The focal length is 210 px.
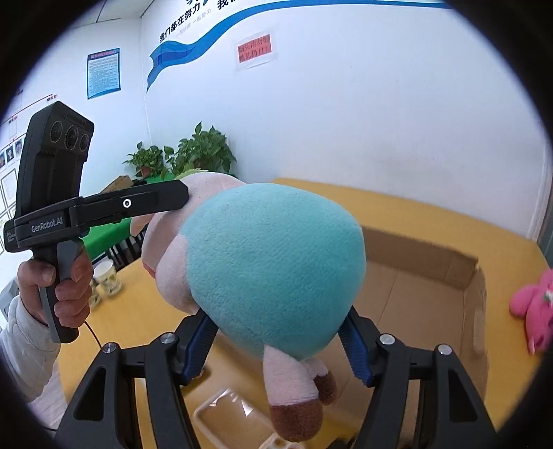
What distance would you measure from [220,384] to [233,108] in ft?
3.906

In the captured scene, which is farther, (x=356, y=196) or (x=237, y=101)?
(x=237, y=101)

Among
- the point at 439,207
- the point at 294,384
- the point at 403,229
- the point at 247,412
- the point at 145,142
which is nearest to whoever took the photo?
the point at 294,384

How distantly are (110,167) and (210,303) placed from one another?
2.312 meters

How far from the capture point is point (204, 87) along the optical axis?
1008mm

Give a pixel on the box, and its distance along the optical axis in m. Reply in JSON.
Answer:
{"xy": [432, 273], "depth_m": 0.352}

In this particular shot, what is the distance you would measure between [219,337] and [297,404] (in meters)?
0.297

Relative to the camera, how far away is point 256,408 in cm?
20.3

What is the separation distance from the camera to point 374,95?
60.2 cm

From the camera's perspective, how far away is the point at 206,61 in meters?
0.895

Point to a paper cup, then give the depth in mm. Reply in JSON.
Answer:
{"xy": [107, 276], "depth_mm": 377}

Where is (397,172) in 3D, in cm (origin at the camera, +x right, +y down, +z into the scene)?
(48.6, -24.8, 70.8)

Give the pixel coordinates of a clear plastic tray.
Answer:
(228, 411)

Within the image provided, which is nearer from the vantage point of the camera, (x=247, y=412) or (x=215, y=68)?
(x=247, y=412)

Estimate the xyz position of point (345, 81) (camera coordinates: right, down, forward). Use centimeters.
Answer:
(27.7, -60.6, 62.9)

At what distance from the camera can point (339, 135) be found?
2.547 ft

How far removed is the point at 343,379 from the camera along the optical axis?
0.223 meters

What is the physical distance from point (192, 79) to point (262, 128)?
0.684 meters

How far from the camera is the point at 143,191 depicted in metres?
0.092

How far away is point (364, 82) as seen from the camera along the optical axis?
23.26 inches
